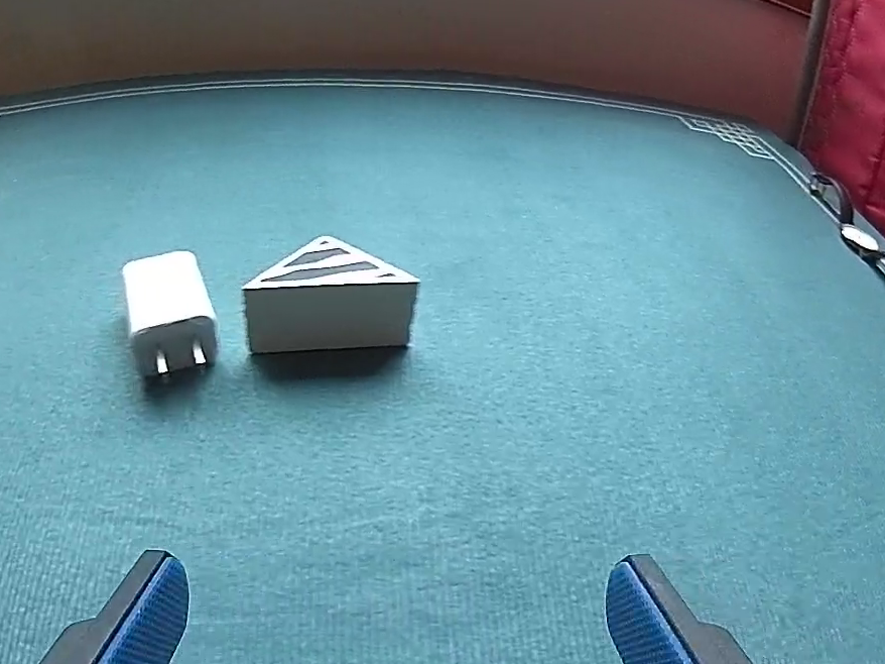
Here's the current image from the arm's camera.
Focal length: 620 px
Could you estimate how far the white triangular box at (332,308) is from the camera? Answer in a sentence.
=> In this image, the depth of the white triangular box at (332,308) is roughly 20.6 centimetres.
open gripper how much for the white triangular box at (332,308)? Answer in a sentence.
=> Measured across, the white triangular box at (332,308) comes to 4.1 centimetres.
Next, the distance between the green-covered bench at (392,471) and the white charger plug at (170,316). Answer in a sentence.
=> The distance from the green-covered bench at (392,471) to the white charger plug at (170,316) is 8.9 centimetres.
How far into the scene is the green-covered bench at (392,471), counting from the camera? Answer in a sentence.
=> The scene depth at the green-covered bench at (392,471) is 18.7 centimetres.
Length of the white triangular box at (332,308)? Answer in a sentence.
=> At its longest, the white triangular box at (332,308) measures roughly 5.8 centimetres.
